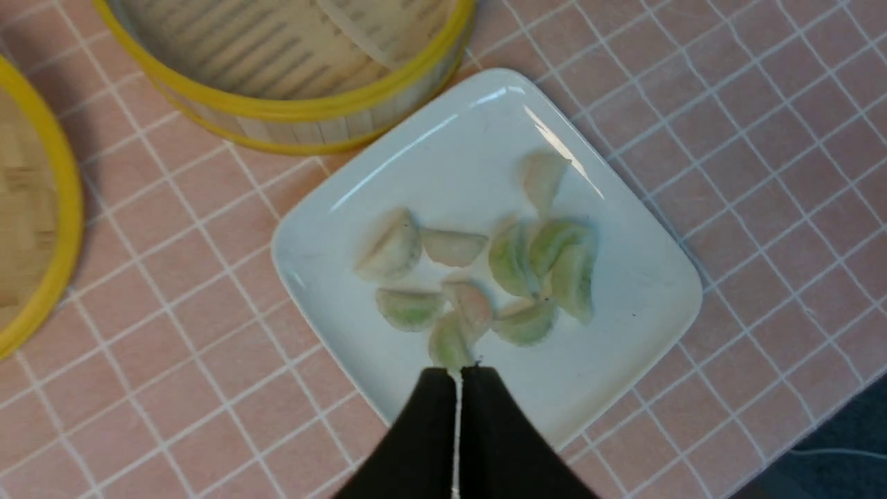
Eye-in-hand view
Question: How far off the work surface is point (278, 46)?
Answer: It's 3.0cm up.

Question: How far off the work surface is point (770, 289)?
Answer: It's 0.0cm up.

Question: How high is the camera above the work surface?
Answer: The camera is at 43.9cm.

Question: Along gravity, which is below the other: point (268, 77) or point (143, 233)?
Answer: Point (143, 233) is lower.

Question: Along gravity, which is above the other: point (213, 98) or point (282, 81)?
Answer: Point (213, 98) is higher.

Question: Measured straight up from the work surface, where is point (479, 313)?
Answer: Its height is 1.8cm.

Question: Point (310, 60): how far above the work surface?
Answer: Its height is 2.9cm.

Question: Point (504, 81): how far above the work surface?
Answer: Its height is 2.3cm.

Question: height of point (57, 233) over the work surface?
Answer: It's 1.5cm up.

